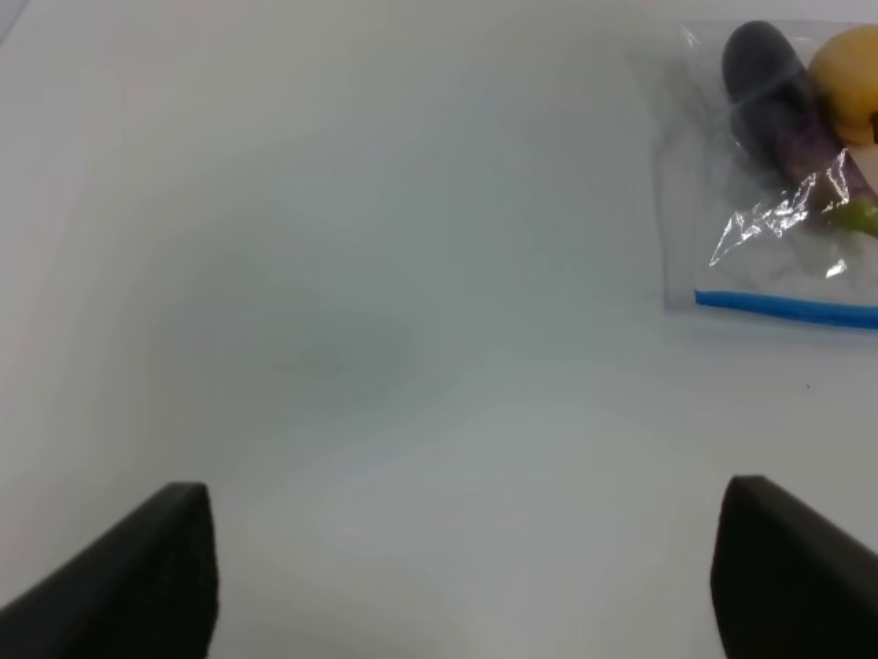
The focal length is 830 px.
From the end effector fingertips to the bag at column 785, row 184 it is 44.4 cm.
